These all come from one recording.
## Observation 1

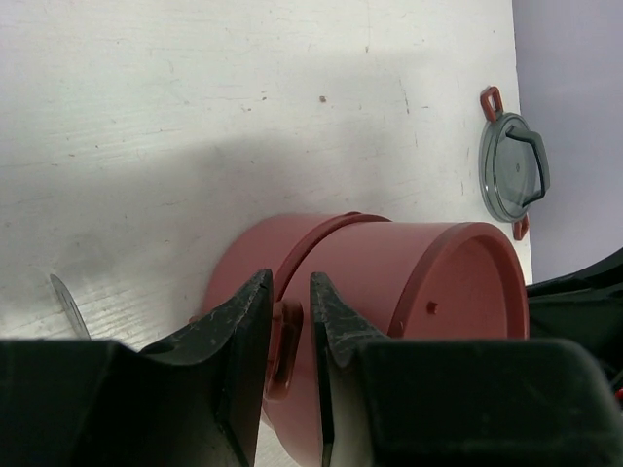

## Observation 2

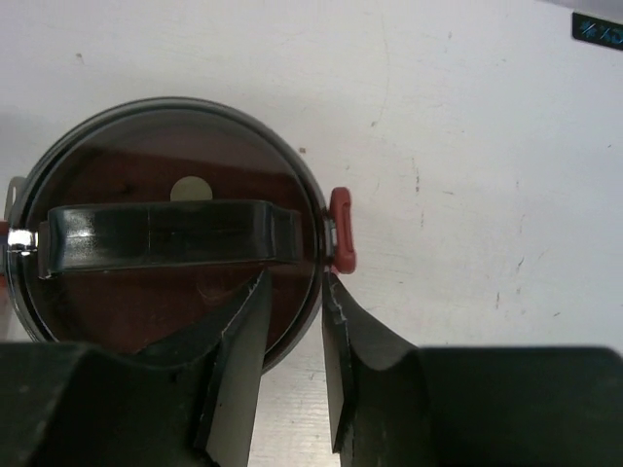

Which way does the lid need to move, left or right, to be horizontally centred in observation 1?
Left.

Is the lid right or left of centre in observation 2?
Left.

